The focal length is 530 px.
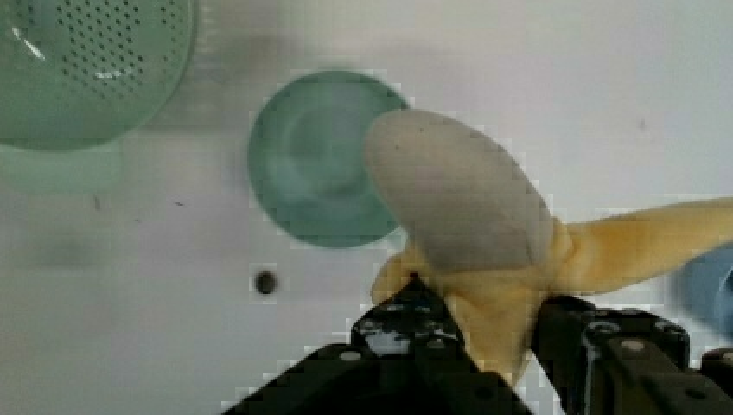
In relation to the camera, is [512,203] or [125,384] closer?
[512,203]

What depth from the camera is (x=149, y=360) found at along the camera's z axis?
1.408 feet

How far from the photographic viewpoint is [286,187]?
0.420 metres

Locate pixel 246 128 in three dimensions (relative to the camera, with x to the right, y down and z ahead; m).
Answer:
(-0.107, -0.061, 0.445)

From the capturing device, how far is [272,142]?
0.423m

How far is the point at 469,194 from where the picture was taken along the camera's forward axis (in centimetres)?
17.3

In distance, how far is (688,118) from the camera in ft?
1.384

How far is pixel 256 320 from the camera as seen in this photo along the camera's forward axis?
0.427m

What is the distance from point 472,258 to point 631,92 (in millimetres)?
323

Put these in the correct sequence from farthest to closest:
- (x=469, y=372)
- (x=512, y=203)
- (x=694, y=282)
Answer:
1. (x=694, y=282)
2. (x=512, y=203)
3. (x=469, y=372)

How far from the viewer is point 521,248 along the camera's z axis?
17.4 centimetres

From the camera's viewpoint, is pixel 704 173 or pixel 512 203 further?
pixel 704 173

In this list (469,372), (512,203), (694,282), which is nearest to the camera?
(469,372)

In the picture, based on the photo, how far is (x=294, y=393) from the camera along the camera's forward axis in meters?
0.094

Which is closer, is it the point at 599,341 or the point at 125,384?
the point at 599,341

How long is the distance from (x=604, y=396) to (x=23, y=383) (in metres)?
0.483

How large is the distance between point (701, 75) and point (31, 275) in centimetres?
57.8

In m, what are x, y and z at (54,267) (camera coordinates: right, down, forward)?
(-0.272, 0.056, 0.455)

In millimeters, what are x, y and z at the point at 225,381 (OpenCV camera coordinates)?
(-117, 141, 420)

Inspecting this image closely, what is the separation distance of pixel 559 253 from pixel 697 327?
0.302 meters

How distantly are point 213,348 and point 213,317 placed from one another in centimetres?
2.4

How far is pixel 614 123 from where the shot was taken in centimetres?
42.6

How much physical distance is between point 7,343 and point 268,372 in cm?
22.9
